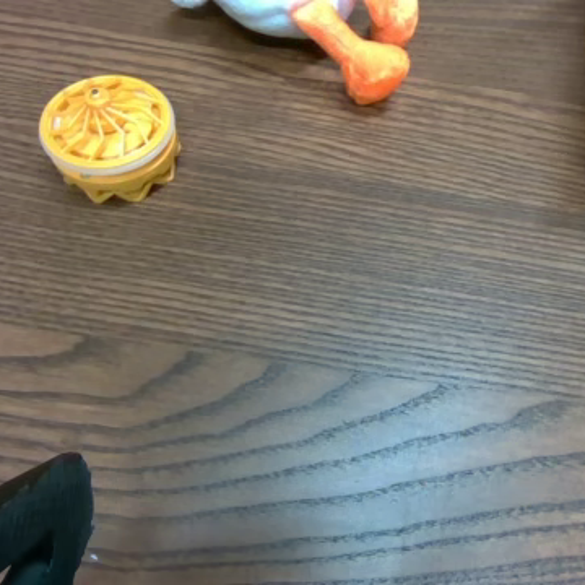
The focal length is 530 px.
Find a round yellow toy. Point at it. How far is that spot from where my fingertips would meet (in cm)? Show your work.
Where the fingertips would meet: at (346, 481), depth: about 9.5 cm
Round yellow toy: at (109, 138), depth: about 20.2 cm
Ahead = object depth - fingertip depth = 20.2 - 9.5 = 10.7 cm
Right of the fingertips: about -9.2 cm
Down from the fingertips: about -9.3 cm
Straight-line distance = sqrt(ahead^2 + right^2 + down^2) = sqrt(10.7^2 + (-9.2)^2 + (-9.3)^2) = 16.9 cm
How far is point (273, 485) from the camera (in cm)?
17.8
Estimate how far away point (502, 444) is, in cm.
19.3
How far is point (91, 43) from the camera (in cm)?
25.8
